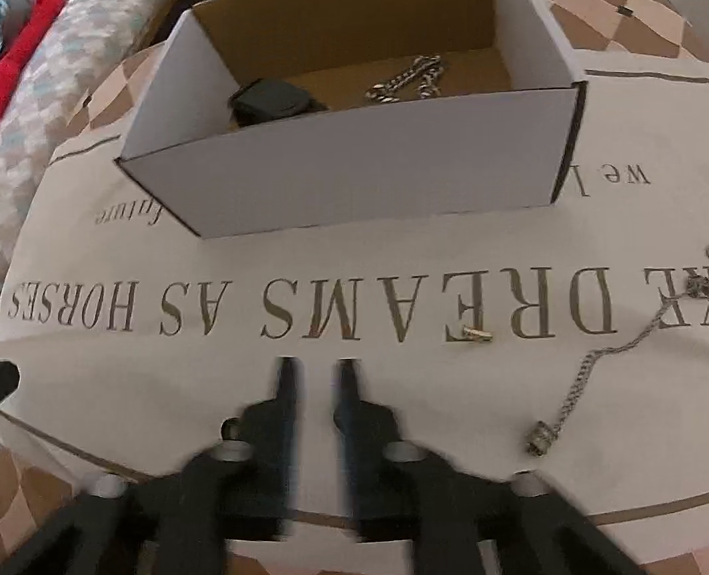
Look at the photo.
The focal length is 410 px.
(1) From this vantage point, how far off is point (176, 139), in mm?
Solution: 180 millimetres
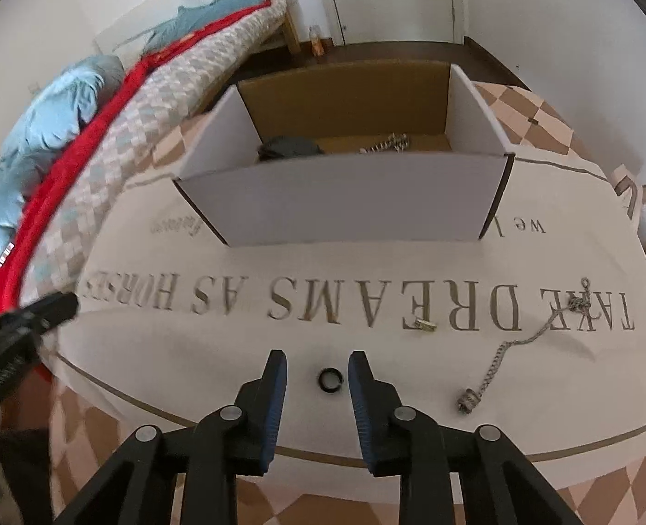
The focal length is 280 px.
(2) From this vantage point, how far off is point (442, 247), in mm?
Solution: 166 millimetres
